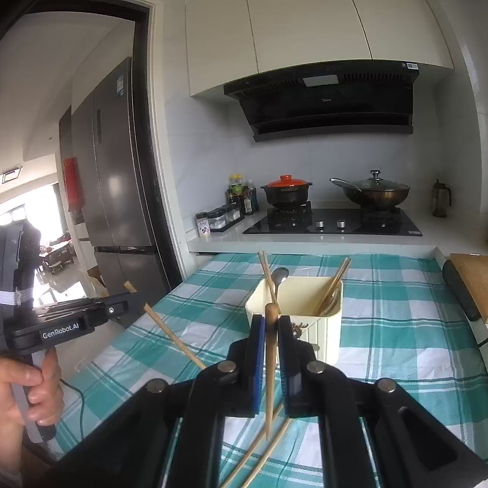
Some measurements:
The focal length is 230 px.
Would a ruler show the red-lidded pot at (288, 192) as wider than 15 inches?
nope
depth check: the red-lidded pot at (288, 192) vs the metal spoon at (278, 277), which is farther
the red-lidded pot
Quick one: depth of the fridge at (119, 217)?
approximately 42 inches
